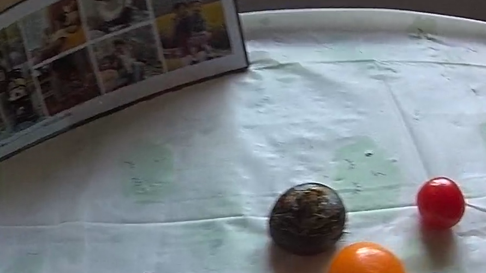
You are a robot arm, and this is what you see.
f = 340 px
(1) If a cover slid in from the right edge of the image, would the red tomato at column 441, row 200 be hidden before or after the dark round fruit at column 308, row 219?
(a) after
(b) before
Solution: (b) before
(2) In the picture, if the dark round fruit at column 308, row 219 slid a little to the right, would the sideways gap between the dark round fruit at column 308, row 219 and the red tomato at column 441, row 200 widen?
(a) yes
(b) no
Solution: (b) no
